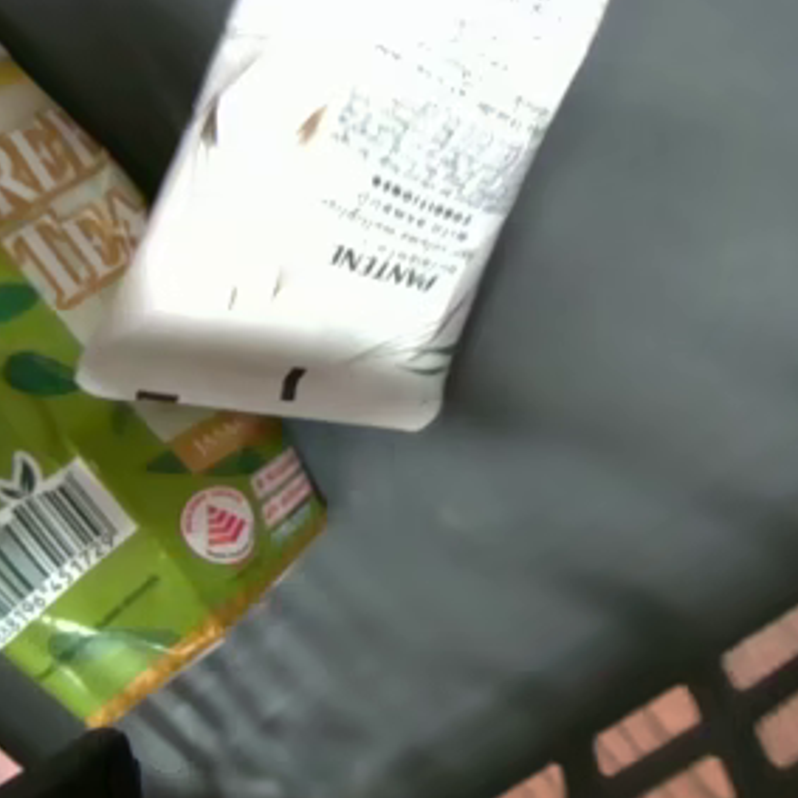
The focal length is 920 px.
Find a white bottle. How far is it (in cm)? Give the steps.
Position in the image: (399, 60)
Opposite edges: (201, 105), (498, 229)
Span in pixels = sqrt((498 - 201)**2 + (229 - 105)**2) = 322 px
Actual span ~ 5.3 cm
Distance from the camera = focal length * actual span / span in pixels = 920 * 5.3 / 322 = 15.1 cm
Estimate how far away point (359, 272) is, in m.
0.158
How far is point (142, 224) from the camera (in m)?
0.175
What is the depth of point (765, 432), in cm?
21.1
